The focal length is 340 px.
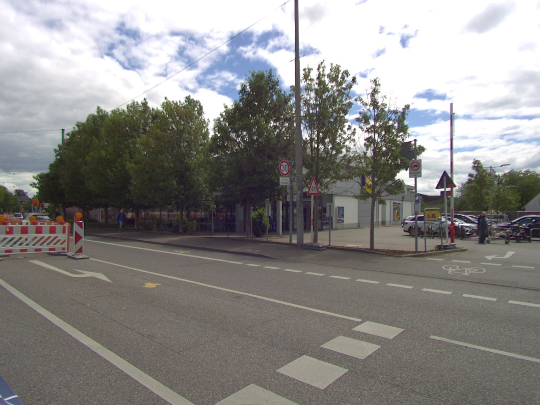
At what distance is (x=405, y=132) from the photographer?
12009 mm

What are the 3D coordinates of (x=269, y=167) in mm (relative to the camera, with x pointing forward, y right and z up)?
(15160, -39, 1508)

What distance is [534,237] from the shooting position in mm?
21135

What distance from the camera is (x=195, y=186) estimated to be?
2167 centimetres

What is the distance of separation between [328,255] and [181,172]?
13258mm

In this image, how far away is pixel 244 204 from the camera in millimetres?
17566

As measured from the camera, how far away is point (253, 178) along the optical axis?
16176 mm

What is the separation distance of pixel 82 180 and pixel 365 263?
25402mm

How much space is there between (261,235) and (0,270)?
550 inches

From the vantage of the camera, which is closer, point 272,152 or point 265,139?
point 265,139

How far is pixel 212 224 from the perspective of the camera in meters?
28.4

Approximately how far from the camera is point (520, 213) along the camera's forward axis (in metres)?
70.4

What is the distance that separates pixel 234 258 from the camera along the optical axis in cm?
1253

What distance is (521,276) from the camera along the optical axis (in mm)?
8544

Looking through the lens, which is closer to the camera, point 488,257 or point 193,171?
point 488,257

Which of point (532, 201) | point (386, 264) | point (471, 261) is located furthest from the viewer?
point (532, 201)

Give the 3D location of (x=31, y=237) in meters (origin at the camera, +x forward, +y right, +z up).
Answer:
(10.62, -7.85, -1.11)

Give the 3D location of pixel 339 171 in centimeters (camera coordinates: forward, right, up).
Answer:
(1359, 273, 119)

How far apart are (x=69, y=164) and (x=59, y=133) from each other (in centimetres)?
856

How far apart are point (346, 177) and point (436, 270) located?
17.9ft

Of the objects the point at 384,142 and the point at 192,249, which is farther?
the point at 192,249

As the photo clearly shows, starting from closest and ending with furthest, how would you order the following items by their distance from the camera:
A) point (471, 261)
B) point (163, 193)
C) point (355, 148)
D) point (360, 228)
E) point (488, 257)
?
1. point (471, 261)
2. point (488, 257)
3. point (355, 148)
4. point (163, 193)
5. point (360, 228)

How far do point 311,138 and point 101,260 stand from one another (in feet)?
30.7
